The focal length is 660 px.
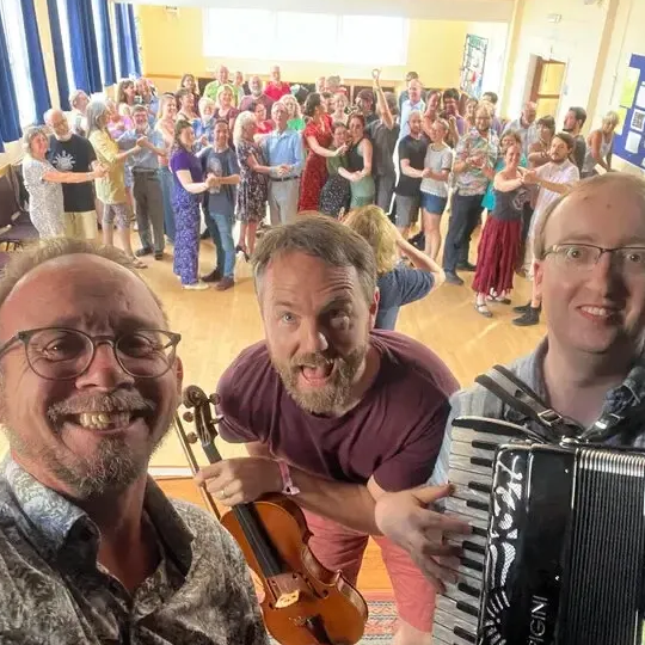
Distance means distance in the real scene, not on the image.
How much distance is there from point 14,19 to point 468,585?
324 inches

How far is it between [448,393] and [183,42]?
1470 centimetres

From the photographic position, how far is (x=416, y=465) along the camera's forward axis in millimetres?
1769

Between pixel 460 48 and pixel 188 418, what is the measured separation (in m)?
15.0

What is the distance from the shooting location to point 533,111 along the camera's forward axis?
7.15m

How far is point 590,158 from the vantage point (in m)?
6.64

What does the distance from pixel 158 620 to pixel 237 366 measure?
1022 mm

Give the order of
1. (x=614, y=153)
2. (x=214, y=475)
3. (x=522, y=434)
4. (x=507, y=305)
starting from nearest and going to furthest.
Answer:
(x=522, y=434) → (x=214, y=475) → (x=507, y=305) → (x=614, y=153)

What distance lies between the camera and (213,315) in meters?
5.47

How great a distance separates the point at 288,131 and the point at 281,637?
5005mm

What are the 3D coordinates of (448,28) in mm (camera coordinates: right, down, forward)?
(2787, -6507, 14557)

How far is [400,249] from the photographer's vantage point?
334cm

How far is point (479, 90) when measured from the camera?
42.8ft

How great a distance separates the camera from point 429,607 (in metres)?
1.96

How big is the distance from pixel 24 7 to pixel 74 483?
26.0 ft

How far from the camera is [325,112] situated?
676 cm

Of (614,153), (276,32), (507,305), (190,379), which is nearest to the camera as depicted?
(190,379)

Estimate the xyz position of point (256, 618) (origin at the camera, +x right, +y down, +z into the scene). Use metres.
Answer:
(-0.13, 0.59, 1.31)

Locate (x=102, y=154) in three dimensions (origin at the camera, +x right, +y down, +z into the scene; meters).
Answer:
(-1.98, -1.51, 5.95)

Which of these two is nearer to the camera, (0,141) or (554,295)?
(554,295)

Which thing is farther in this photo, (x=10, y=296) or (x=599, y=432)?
(x=599, y=432)

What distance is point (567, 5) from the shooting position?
870 centimetres

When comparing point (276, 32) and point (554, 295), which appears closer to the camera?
point (554, 295)
